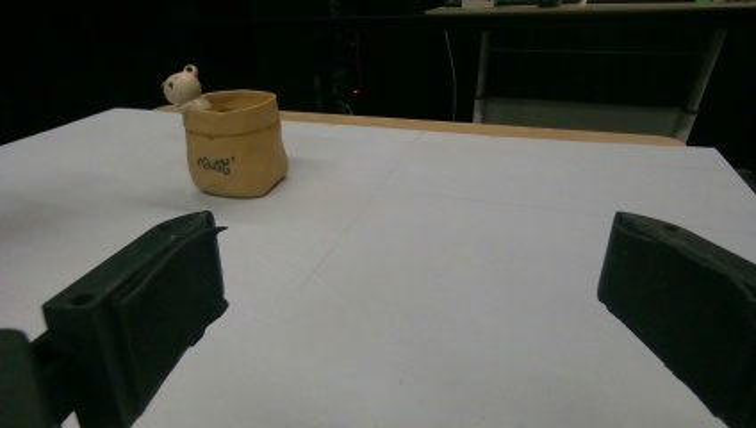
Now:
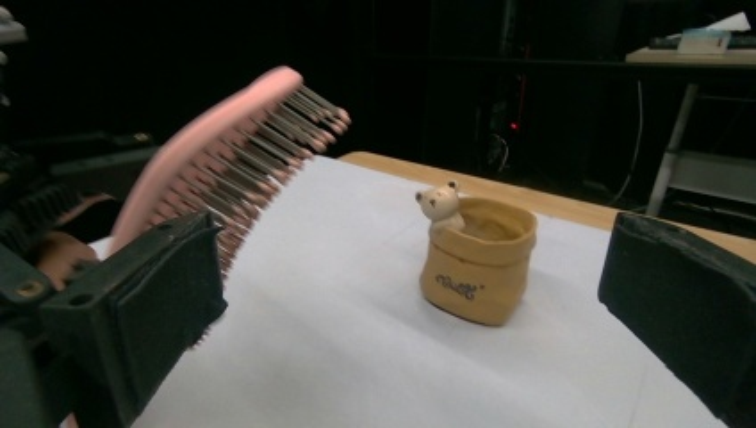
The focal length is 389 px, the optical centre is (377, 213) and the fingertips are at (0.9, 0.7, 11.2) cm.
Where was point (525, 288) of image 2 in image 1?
[287, 166]
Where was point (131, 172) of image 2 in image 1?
out of view
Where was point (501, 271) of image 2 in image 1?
[245, 139]
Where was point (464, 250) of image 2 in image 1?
[208, 125]
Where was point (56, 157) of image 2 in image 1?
out of view
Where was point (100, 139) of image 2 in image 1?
out of view
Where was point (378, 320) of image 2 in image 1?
[150, 212]
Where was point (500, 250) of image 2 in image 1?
[237, 118]
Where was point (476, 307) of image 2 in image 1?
[236, 181]
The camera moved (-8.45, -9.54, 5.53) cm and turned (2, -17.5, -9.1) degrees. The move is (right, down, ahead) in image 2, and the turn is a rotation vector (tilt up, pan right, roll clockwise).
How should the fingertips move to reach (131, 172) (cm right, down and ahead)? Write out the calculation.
In image 1: out of view, so can't triangulate
Depth by eye: about 17.0 cm
Right of the camera = (x - centre x) * depth / focal length = (131 - 377) * 17.0 / 389 = -10.8 cm
Down from the camera = (y - centre y) * depth / focal length = (172 - 213) * 17.0 / 389 = -1.8 cm
From the fingertips = (right, down, depth) - fingertips = (-10.8, -1.8, 17.0) - (0.9, 0.7, 11.2) = (-11.7, -2.5, 5.8) cm
If I closed now, would that point be between the fingertips? no
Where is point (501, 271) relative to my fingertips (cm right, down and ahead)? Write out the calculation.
In image 1: (245, 139)
Lens distortion: small
Corrected for the turn = (245, 139) rotated by (-2, 17.5, 9.1) degrees = (380, 147)
Parallax in y = 147 - 271 = -124 px
Pixels from centre = 147 - 213 = -66 px
Depth = (focal length * move down - pixels from centre * move ahead) / parallax = (389 * (-9.54) - (-66) * 5.53) / (-124) = (-3711.06 - (-364.98)) / (-124) = -3346.08 / (-124) = 27.0 cm
Right of the camera: about 8.7 cm
Down from the camera: about 4.1 cm
From the fingertips = (right, down, depth) - fingertips = (8.7, 4.1, 27.0) - (0.9, 0.7, 11.2) = (7.8, 3.4, 15.8) cm
If I closed now, would that point be between the fingertips? no
